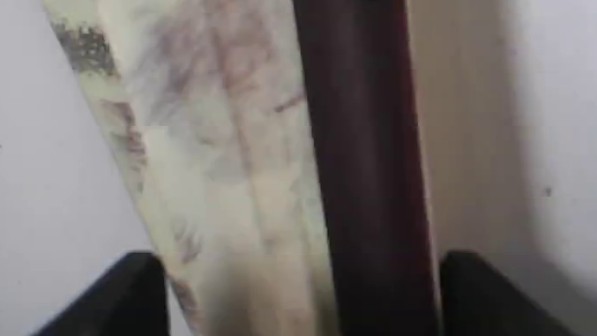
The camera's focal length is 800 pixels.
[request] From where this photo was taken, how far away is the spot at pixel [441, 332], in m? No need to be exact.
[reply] 0.11 metres
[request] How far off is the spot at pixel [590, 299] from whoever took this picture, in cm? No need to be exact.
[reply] 11 centimetres
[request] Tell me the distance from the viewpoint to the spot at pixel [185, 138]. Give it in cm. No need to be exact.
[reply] 12 centimetres
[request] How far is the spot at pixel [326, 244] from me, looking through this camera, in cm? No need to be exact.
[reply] 11 centimetres
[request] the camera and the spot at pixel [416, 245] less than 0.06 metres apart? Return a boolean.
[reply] false
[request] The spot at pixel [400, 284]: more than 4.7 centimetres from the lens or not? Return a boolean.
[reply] true
